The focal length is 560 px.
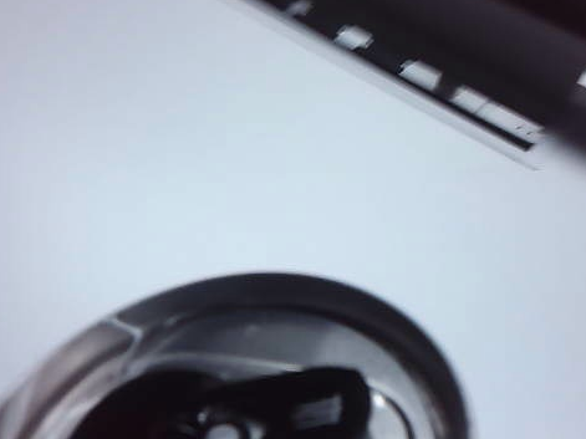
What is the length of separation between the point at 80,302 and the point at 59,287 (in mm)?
13

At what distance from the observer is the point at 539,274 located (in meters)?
0.317

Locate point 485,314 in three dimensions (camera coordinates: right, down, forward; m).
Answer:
(0.101, 0.050, 0.290)

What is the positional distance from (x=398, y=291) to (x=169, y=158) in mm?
156

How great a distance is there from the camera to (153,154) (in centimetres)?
34.2

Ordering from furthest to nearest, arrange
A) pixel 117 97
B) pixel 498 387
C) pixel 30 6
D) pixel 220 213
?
pixel 30 6
pixel 117 97
pixel 220 213
pixel 498 387

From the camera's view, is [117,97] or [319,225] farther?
[117,97]

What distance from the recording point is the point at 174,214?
31.1cm

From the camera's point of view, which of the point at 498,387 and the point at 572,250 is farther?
the point at 572,250

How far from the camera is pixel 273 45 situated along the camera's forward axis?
0.456 m

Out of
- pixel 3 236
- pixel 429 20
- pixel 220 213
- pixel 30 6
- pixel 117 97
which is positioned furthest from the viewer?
pixel 429 20

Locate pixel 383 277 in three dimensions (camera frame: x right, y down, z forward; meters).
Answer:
(0.048, 0.031, 0.299)

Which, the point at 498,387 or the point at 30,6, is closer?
the point at 498,387

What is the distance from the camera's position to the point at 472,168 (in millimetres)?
380

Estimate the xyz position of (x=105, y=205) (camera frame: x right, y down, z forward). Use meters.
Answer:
(-0.099, -0.007, 0.308)

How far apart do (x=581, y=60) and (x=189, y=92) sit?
304 millimetres

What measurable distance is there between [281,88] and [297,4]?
0.140 m

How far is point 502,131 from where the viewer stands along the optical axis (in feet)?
1.373

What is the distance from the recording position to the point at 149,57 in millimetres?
415

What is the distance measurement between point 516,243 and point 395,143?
10.7 centimetres

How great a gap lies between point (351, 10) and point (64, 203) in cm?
33.3

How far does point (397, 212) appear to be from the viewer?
0.338m

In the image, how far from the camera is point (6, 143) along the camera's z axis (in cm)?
33.1
